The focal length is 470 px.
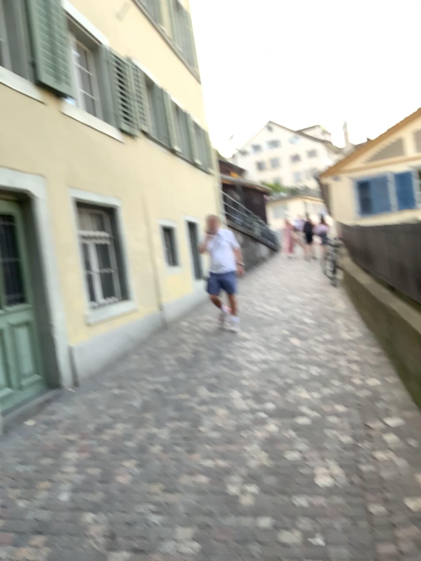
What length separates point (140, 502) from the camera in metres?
2.72

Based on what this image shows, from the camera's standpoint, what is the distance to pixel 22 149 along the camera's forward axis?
16.1ft

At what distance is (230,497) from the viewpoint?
2664 millimetres

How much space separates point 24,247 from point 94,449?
89.3 inches

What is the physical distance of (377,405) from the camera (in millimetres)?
3641

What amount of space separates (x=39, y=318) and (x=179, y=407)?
1.81 metres

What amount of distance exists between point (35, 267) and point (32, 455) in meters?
2.06

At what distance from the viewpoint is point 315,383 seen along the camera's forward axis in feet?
14.3

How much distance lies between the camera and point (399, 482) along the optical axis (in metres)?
2.60

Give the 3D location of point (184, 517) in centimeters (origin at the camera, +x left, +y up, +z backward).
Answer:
(14, -127, -252)

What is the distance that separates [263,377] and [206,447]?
1.52 m

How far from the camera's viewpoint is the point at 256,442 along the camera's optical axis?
131 inches

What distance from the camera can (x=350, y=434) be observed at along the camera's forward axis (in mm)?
3254

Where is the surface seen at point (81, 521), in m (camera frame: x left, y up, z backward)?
(0.72, -1.34, -2.60)

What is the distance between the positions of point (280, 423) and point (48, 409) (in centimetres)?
224

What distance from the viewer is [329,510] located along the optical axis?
244 cm

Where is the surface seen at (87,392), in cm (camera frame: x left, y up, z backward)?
(128, -118, -489)
